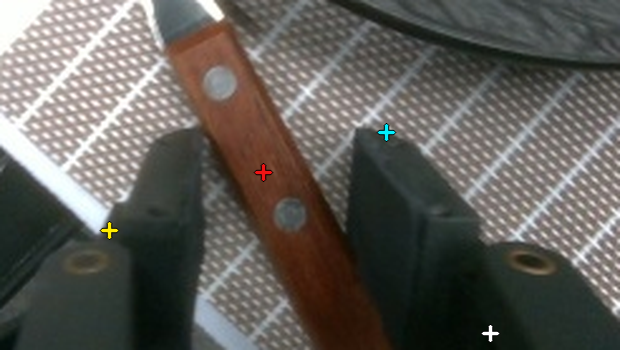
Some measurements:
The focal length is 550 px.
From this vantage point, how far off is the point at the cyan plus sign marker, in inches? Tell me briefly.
Estimated at 4.5 inches.
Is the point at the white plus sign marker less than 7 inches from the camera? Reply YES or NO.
YES.
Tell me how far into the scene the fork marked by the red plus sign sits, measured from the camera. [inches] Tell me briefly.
I'd say 3.4 inches.
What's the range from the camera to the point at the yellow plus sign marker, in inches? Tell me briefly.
That's 2.7 inches.
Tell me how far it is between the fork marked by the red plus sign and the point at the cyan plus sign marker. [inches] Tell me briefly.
1.4 inches
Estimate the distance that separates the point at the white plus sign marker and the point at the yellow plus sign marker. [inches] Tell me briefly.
Close to 1.9 inches.
